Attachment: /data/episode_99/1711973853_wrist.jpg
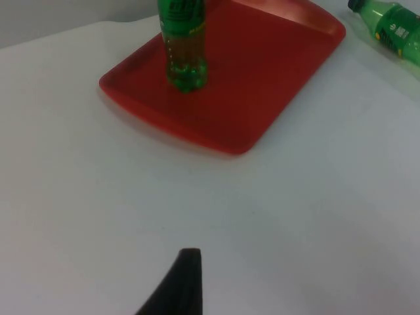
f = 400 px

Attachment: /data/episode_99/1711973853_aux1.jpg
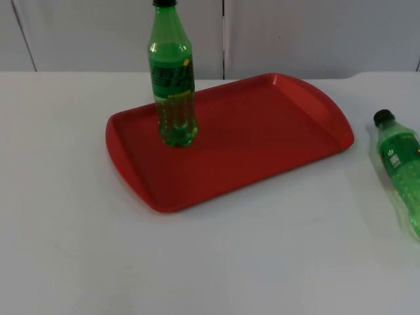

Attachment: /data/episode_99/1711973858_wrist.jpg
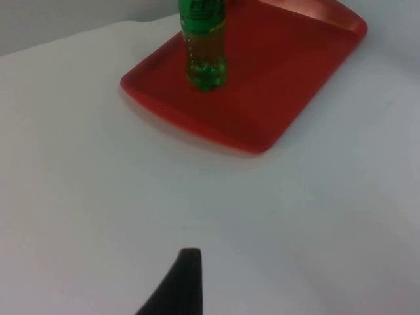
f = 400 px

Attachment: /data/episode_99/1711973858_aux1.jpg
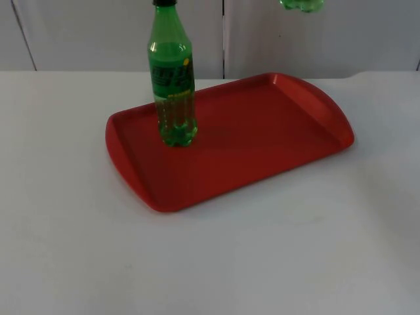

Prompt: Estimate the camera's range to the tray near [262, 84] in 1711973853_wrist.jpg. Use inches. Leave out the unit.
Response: 23.9

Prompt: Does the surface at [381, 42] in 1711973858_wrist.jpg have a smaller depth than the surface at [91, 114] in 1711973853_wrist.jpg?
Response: no

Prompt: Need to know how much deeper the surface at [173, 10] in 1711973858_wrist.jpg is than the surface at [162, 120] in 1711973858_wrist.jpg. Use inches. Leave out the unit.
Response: 7.9

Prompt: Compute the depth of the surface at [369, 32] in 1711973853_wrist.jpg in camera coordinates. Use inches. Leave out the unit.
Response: 27.6

